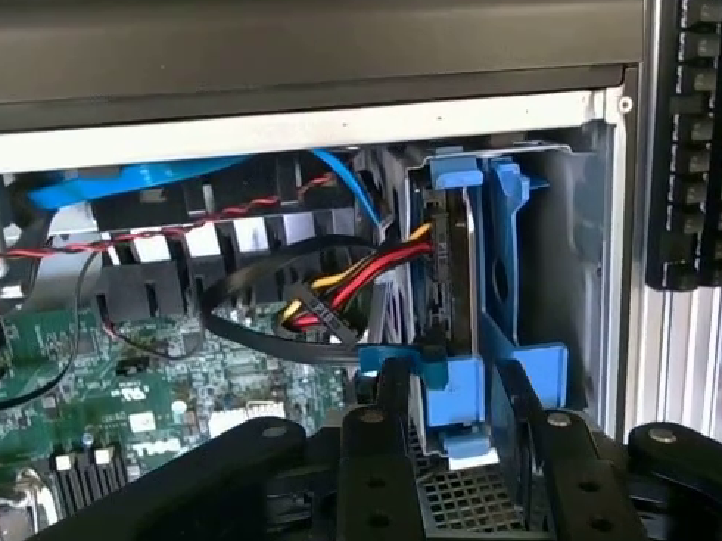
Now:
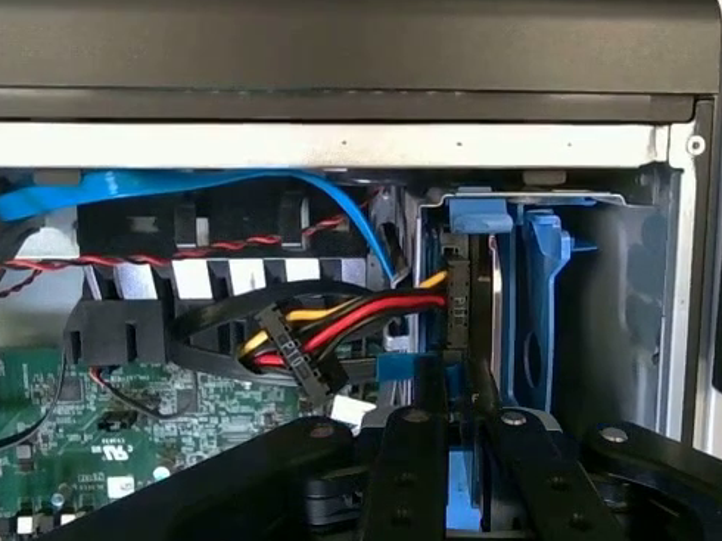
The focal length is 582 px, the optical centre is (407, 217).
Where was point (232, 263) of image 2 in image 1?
[236, 222]
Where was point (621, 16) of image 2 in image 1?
[563, 2]
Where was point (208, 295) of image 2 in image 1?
[216, 252]
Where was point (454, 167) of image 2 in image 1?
[435, 137]
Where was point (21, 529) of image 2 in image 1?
[60, 466]
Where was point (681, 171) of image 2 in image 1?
[614, 126]
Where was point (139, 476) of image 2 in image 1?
[157, 412]
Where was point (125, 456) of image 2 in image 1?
[143, 395]
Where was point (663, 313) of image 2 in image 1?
[604, 237]
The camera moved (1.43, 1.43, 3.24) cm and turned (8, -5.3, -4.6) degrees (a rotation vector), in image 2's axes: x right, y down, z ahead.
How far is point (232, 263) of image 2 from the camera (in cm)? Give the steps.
Match in image 1: (236, 222)
Lens distortion: small
Corrected for the turn = (236, 222) rotated by (-8, 5.3, 4.6) degrees = (289, 291)
Shift in x = 289 − 232 = 57 px
Pixels from centre = 289 − 407 = -118 px
Depth = (focal length × move right − pixels from centre × move ahead) ÷ shift = (582 × 1.43 − (-118) × 3.24) ÷ 57 = (832.26 − (-382.32)) ÷ 57 = 1214.58 ÷ 57 = 21.3 cm
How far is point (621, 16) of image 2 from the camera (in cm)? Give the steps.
Match in image 1: (563, 2)
Lens distortion: small
Corrected for the turn = (563, 2) rotated by (-8, 5.3, 4.6) degrees = (628, 100)
Shift in y = 100 − 16 = 84 px
Pixels from centre = 100 − 217 = -117 px
Depth = (focal length × move down − pixels from centre × move ahead) ÷ shift = (582 × 1.43 − (-117) × 3.24) ÷ 84 = (832.26 − (-379.08)) ÷ 84 = 1211.34 ÷ 84 = 14.4 cm
